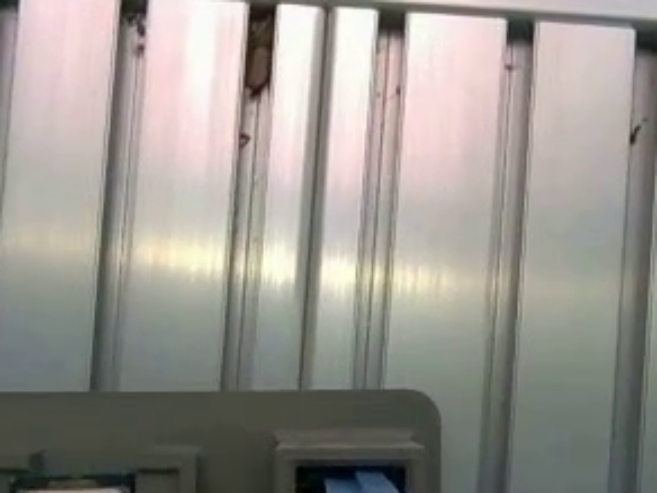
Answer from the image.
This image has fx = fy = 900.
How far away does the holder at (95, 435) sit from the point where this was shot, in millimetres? Approximately 252 mm.
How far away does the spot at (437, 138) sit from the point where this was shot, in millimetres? Approximately 282 mm.
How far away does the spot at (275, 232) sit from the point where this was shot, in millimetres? Approximately 277 mm.
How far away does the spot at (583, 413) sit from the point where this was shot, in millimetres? Approximately 270 mm.
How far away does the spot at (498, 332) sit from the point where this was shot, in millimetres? Approximately 276 mm.
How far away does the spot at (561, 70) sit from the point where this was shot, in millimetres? Approximately 287 mm.
